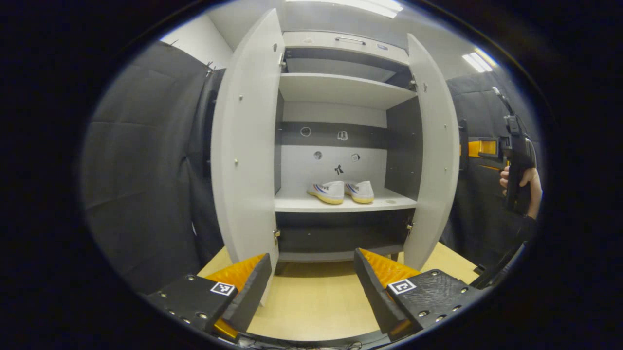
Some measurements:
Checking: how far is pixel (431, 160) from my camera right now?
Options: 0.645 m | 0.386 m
0.386 m
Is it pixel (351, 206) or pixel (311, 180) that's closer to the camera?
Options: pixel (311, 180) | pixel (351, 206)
pixel (351, 206)
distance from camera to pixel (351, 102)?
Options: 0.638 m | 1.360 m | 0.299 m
0.638 m
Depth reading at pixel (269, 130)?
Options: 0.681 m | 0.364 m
0.364 m
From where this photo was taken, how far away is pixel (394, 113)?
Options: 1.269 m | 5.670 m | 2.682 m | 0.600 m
0.600 m
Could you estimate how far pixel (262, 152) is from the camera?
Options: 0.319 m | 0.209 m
0.319 m
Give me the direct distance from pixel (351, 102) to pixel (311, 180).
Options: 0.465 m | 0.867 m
0.465 m
